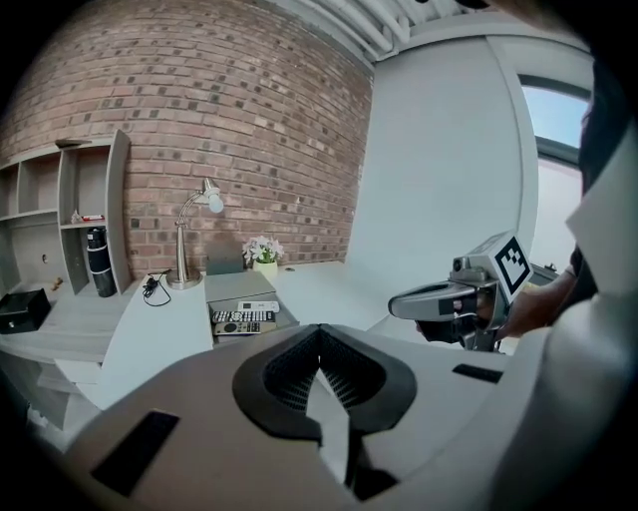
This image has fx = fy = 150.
(1) distance camera the spot at pixel (368, 281)
A) 65.3 in B) 36.1 in
Solution: B) 36.1 in
(2) At what distance from the camera does the spot at pixel (240, 173) appear?
A) 24.3 in B) 13.7 in C) 7.7 in D) 4.3 in
Solution: A) 24.3 in
(3) nearer the camera? the spot at pixel (243, 275) or the spot at pixel (283, 316)
A) the spot at pixel (243, 275) B) the spot at pixel (283, 316)
Solution: B) the spot at pixel (283, 316)
(4) depth from camera for the spot at pixel (378, 216)
A) 41.0 in B) 9.4 in C) 19.6 in D) 85.8 in
Solution: A) 41.0 in
(5) Can you tell me whether the spot at pixel (372, 297) or the spot at pixel (370, 191) is closer to the camera?
A) the spot at pixel (370, 191) B) the spot at pixel (372, 297)
Solution: B) the spot at pixel (372, 297)
(6) How far off is the spot at pixel (283, 316) from the spot at pixel (243, 275)?
A) 10.5 in B) 26.3 in C) 16.6 in
Solution: A) 10.5 in
